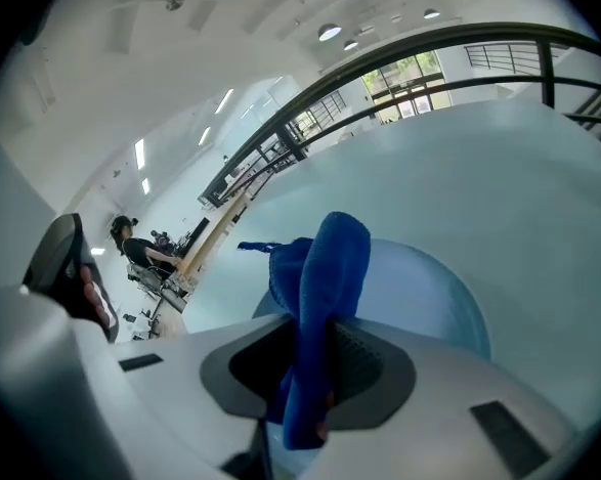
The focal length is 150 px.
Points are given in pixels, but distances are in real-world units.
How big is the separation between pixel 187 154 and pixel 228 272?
6.316 meters

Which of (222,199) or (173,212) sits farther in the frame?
(173,212)

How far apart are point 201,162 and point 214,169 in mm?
566

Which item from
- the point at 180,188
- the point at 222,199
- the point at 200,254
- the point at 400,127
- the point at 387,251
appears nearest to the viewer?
the point at 387,251

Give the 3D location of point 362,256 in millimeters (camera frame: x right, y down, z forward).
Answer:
(47, 13, 110)

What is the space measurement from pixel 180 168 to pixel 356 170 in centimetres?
624.6

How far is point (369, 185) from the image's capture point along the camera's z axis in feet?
0.870

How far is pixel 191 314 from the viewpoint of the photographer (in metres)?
0.393

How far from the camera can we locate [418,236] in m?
0.150

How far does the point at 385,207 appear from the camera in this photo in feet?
0.687

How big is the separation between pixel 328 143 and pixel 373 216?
458.4 cm

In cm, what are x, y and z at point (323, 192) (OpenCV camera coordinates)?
(5.3, -11.3, 35.2)

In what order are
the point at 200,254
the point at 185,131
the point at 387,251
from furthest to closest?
the point at 185,131
the point at 200,254
the point at 387,251

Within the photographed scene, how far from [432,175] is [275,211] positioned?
0.394 m

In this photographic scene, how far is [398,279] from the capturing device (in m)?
0.133

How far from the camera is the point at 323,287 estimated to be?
0.319ft

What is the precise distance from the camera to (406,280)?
12.7cm

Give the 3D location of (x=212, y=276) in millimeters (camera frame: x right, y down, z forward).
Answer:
(-288, 121, 459)

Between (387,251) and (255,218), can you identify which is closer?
(387,251)

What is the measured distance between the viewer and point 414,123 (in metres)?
0.312

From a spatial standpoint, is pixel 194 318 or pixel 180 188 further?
pixel 180 188

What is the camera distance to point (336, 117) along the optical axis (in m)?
4.252

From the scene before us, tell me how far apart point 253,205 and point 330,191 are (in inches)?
17.27
